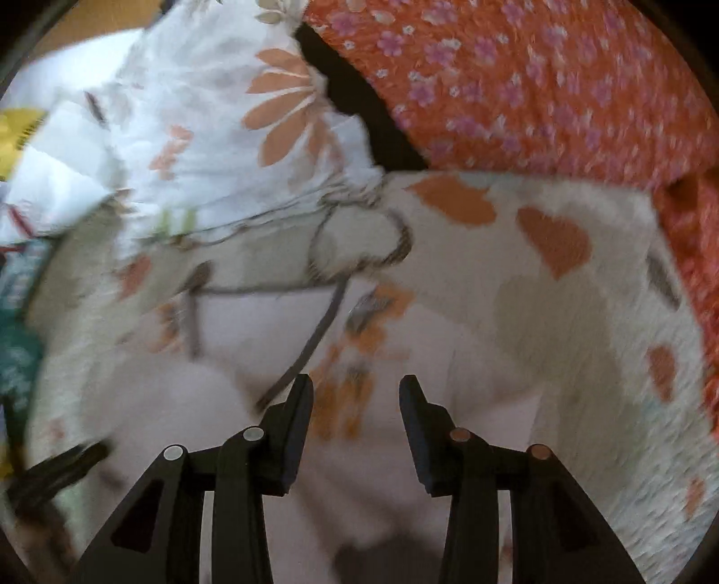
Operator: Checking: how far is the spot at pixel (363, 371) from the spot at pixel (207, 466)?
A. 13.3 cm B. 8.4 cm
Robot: A. 13.3 cm
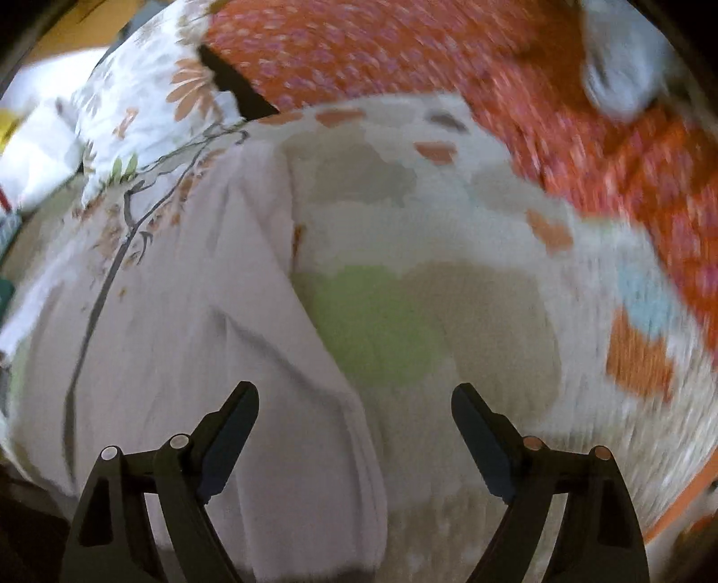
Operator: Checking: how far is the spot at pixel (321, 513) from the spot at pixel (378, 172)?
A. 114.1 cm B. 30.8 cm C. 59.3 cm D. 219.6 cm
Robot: B. 30.8 cm
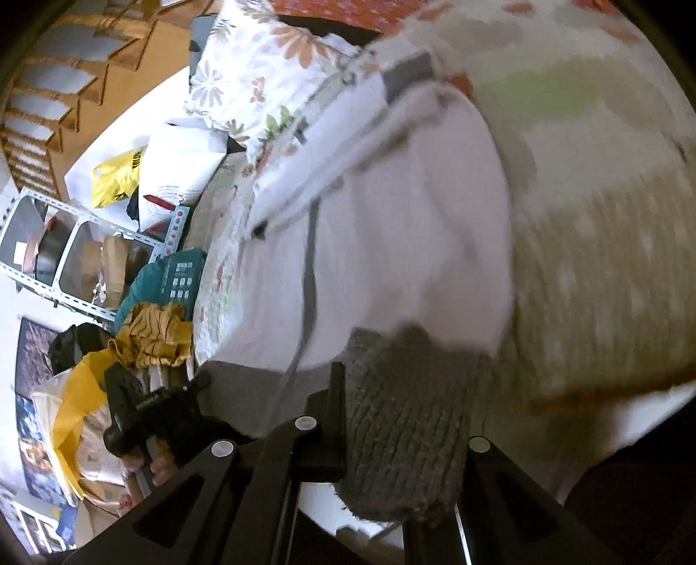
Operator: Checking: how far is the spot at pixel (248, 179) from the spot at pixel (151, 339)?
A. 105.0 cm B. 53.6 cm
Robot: B. 53.6 cm
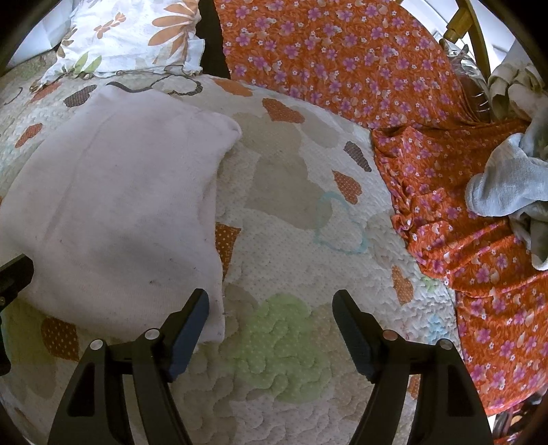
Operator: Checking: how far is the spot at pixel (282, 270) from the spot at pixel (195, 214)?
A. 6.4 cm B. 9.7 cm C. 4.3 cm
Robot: B. 9.7 cm
